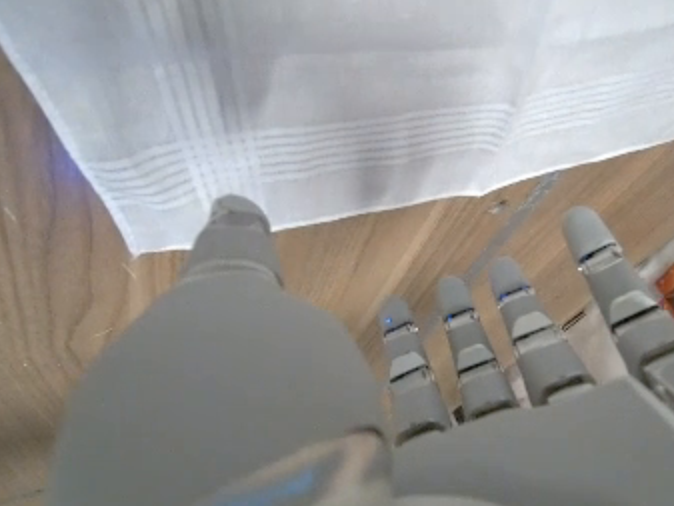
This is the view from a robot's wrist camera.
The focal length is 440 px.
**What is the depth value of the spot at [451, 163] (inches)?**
10.2

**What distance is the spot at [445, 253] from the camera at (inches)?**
13.3

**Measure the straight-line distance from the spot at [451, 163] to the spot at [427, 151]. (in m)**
0.021

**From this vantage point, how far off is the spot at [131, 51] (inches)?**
6.8

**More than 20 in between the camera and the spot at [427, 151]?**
nope

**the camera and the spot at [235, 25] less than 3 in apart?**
nope

